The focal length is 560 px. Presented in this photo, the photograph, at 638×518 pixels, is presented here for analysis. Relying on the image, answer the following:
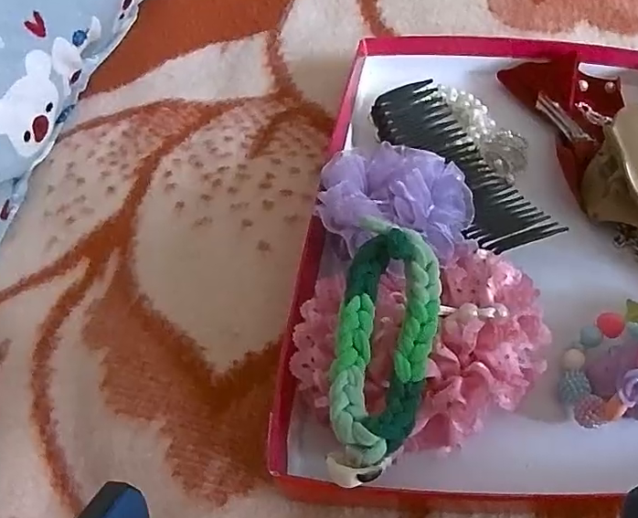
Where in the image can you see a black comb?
(474, 163)

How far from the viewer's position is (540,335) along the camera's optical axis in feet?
0.639

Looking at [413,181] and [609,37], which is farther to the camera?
[609,37]

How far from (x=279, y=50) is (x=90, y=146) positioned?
0.152 metres

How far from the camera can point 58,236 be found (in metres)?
0.319

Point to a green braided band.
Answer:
[383, 347]

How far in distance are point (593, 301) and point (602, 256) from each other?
28 mm

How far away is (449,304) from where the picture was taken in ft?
0.680

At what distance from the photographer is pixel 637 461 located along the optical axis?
6.99 inches

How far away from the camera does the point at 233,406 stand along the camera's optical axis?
22.0cm

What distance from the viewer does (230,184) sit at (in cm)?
31.3

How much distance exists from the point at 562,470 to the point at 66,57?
398mm

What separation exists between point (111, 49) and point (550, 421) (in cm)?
44.4

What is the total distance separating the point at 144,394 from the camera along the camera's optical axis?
0.229 metres

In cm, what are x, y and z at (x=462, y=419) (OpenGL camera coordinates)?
(5.0, -5.6, -18.8)

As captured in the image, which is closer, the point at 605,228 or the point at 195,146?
the point at 605,228

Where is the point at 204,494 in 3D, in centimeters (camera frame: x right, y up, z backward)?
(-4.3, -8.4, -18.9)

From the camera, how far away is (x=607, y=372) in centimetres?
18.8

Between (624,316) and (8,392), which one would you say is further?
(8,392)
